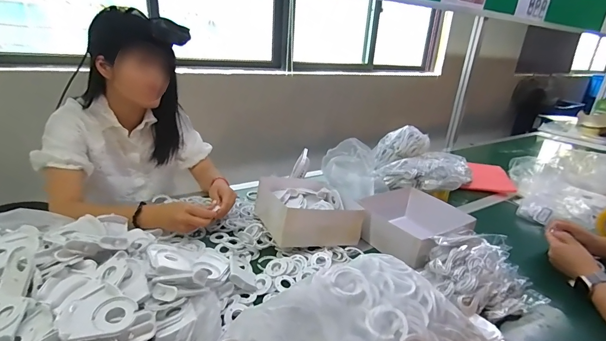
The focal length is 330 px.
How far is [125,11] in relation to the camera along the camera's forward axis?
2.876 feet

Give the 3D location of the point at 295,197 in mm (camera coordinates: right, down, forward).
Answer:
(-19, 68, 835)

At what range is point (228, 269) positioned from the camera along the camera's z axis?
623 millimetres

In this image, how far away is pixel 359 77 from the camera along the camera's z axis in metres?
2.356

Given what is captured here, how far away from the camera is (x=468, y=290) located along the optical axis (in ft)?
1.967

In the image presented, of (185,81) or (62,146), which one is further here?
(185,81)

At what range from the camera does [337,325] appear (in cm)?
45.7

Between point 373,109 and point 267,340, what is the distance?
2.374 metres

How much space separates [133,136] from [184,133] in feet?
0.482

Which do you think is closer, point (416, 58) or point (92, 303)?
point (92, 303)

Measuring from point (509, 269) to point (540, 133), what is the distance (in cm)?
173.0

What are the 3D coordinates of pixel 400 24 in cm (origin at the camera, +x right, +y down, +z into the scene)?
(69.3, -103.3, 242.2)

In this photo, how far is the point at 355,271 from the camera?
520mm

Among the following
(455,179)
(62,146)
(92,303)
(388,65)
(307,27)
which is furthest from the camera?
(388,65)

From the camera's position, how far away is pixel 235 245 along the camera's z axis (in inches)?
30.47

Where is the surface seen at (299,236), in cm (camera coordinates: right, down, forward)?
(-0.8, 14.5, 72.1)

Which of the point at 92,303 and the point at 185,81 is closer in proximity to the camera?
the point at 92,303

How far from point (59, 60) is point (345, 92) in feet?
5.495

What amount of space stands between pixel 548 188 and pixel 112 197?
1389 millimetres

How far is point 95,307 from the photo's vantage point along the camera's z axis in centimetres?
43.1

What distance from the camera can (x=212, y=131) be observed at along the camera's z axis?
6.296 feet

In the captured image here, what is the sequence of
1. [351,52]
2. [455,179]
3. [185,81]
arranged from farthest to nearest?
[351,52] > [185,81] > [455,179]

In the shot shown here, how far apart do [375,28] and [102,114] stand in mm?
1788
